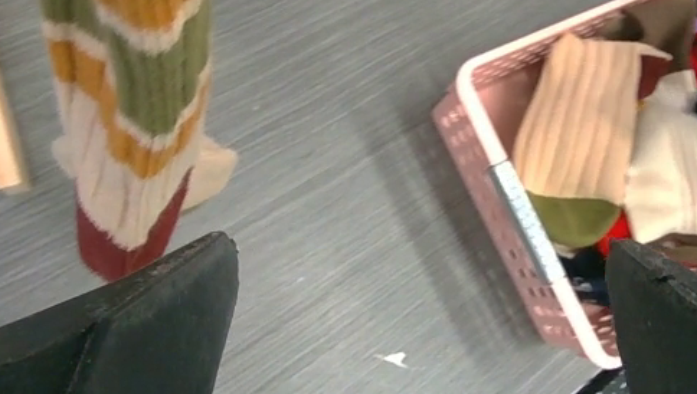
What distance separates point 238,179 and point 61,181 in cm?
10.2

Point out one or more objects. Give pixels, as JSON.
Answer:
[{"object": "striped sock", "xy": [123, 23]}]

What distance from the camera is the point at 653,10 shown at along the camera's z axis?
410 mm

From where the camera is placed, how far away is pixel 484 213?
43.5 cm

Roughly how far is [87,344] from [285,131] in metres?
0.343

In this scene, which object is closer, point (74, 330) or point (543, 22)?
point (74, 330)

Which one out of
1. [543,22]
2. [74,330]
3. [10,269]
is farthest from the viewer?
[543,22]

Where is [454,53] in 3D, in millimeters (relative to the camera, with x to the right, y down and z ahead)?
(81, -109, 465)

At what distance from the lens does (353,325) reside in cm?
41.6

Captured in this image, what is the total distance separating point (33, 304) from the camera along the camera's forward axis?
380 mm

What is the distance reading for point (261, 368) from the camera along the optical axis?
40.0 centimetres

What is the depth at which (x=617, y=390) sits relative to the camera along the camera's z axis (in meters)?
0.448

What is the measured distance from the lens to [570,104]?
0.387 meters

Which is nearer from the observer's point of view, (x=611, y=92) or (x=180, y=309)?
(x=180, y=309)

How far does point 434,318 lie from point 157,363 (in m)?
0.333

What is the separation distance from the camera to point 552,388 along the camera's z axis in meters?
0.437

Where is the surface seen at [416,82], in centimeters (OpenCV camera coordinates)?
(5.1, -8.5, 45.4)

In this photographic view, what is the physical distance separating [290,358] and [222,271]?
0.275 meters
